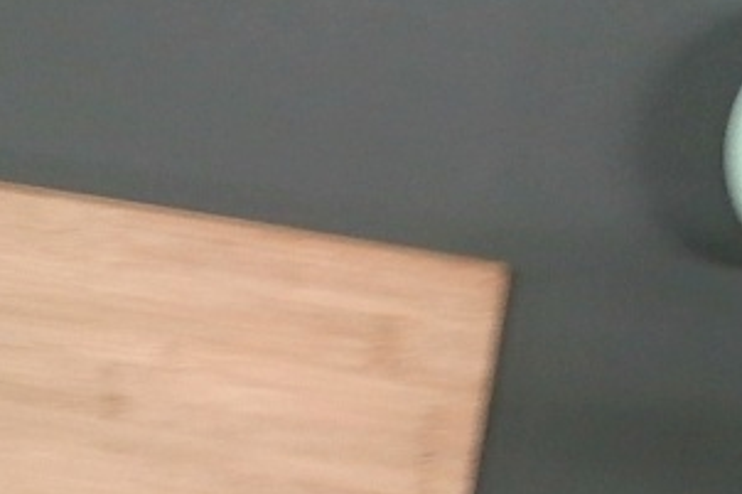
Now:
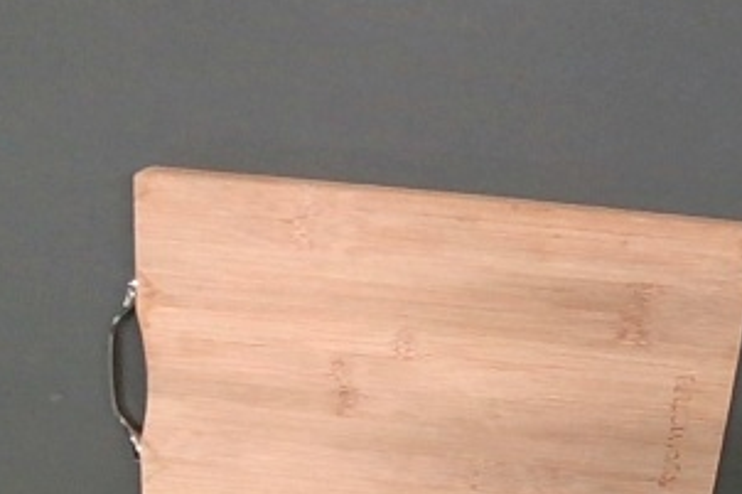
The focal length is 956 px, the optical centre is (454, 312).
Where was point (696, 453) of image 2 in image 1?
[446, 478]
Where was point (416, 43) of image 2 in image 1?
[180, 69]
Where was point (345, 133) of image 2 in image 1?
[113, 152]
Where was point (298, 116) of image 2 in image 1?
[68, 132]
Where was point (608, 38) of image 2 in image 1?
[363, 77]
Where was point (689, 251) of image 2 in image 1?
[437, 287]
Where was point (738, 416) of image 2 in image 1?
[491, 445]
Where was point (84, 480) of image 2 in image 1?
out of view
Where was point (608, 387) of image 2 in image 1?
[362, 410]
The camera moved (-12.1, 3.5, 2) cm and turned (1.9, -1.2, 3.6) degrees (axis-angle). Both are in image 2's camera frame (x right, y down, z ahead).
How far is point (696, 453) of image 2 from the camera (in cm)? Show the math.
In image 1: (446, 478)
Lens distortion: small
Without the rotation = (446, 478) rotated by (-1.9, 1.2, -3.6) degrees = (478, 510)
Parallax in x = 478 - 696 = -218 px
Pixels from centre = 478 - 454 = 24 px
Depth = (focal length × move right - pixels from centre × move ahead) / parallax = (956 × (-12.1) - 24 × 2) / (-218) = (-11567.6 - 48) / (-218) = -11615.6 / (-218) = 53.3 cm
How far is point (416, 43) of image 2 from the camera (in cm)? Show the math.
In image 1: (180, 69)
Lens distortion: small
Without the rotation = (180, 69) rotated by (-1.9, 1.2, -3.6) degrees = (190, 121)
Parallax in x = 190 - 416 = -226 px
Pixels from centre = 190 - 454 = -264 px
Depth = (focal length × move right - pixels from centre × move ahead) / parallax = (956 × (-12.1) - (-264) × 2) / (-226) = (-11567.6 - (-528)) / (-226) = -11039.6 / (-226) = 48.8 cm
